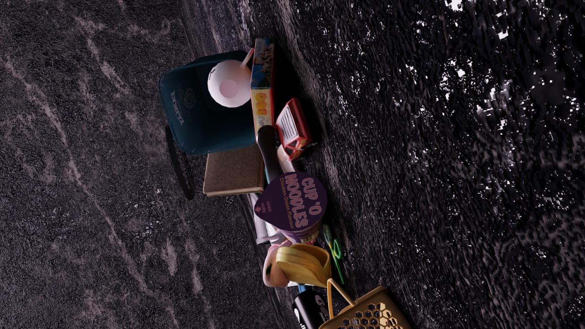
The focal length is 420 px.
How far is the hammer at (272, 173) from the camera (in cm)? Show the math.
Edge pixels: (267, 125), (275, 243)
Physical size across the view ≈ 23.9 cm
Size in the image = √((275 - 267)² + (243 - 125)²) = 118 px
Distance = focal length × physical size / size in the image = 420 × 23.9 / 118 = 85.1 cm
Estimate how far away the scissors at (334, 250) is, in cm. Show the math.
Edge pixels: (323, 224), (344, 282)
Physical size across the view ≈ 12.1 cm
Size in the image = √((344 - 323)² + (282 - 224)²) = 62 px
Distance = focal length × physical size / size in the image = 420 × 12.1 / 62 = 82.0 cm
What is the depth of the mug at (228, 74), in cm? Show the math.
Edge pixels: (253, 48), (219, 104)
Physical size across the view ≈ 12.6 cm
Size in the image = √((253 - 219)² + (104 - 48)²) = 66 px
Distance = focal length × physical size / size in the image = 420 × 12.6 / 66 = 80.2 cm
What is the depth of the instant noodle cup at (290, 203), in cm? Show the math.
Edge pixels: (261, 194), (317, 235)
Physical size across the view ≈ 13.6 cm
Size in the image = √((317 - 261)² + (235 - 194)²) = 69 px
Distance = focal length × physical size / size in the image = 420 × 13.6 / 69 = 82.8 cm
